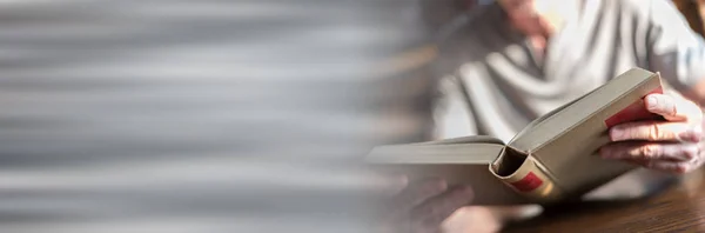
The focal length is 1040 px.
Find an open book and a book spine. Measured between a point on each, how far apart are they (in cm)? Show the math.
Open book: at (535, 148), depth ≈ 89.1 cm
Book spine: at (532, 182), depth ≈ 94.4 cm
Offset in the image plane ≈ 3.3 cm
Depth offset = 94.4 − 89.1 = 5.3 cm
Distance = √(offset in the image plane² + depth offset²) = √(3.3² + 5.3²) = 6.2 cm
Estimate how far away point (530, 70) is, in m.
1.393
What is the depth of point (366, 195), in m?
0.621
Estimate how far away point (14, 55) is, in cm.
59.1
